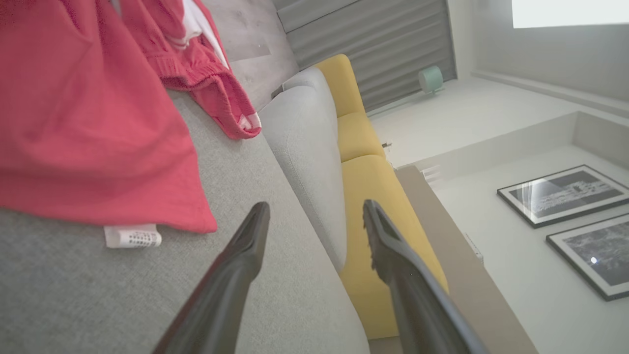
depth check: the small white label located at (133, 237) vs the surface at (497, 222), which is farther the surface at (497, 222)
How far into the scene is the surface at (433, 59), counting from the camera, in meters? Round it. 3.35 m
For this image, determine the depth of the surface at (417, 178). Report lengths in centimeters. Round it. 185 cm
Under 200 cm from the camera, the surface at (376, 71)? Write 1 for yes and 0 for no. 0
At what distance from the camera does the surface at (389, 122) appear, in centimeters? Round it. 299 cm
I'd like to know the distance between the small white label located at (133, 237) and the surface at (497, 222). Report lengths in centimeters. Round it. 193 cm
